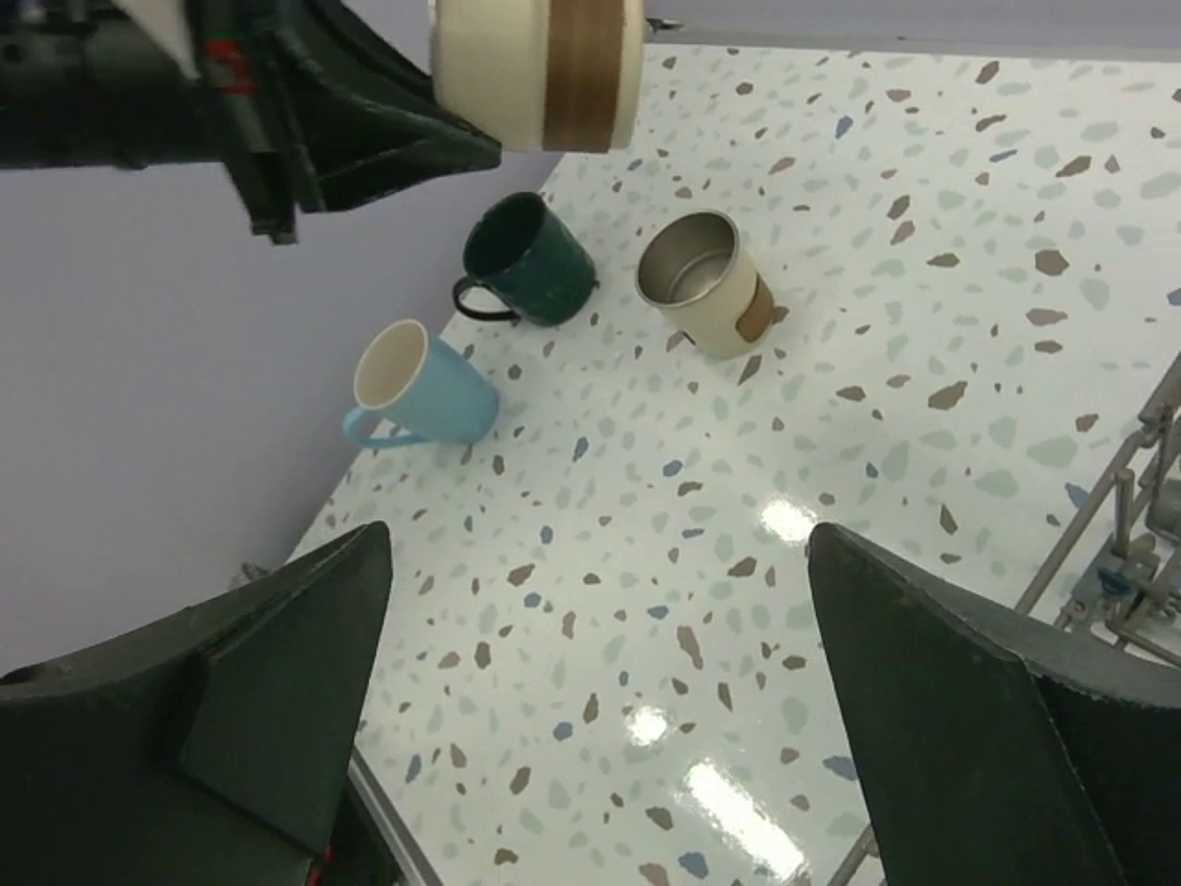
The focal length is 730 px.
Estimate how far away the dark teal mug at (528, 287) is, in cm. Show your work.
Physical size ≈ 11.1 cm
Edges: (477, 228), (560, 324)
Size in pixels = √((560 - 477)² + (324 - 228)²) = 127 px
Distance = focal length × physical size / size in pixels = 730 × 11.1 / 127 = 63.8 cm
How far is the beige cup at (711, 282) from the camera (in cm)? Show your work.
Physical size ≈ 10.3 cm
Edges: (661, 232), (764, 335)
Size in pixels = √((764 - 661)² + (335 - 232)²) = 146 px
Distance = focal length × physical size / size in pixels = 730 × 10.3 / 146 = 51.5 cm
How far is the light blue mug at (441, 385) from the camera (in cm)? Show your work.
Physical size ≈ 11.3 cm
Edges: (355, 385), (489, 385)
Size in pixels = 489 - 355 = 134 px
Distance = focal length × physical size / size in pixels = 730 × 11.3 / 134 = 61.6 cm
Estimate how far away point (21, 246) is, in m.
0.538
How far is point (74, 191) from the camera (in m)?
0.546
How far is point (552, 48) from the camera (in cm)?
28.2
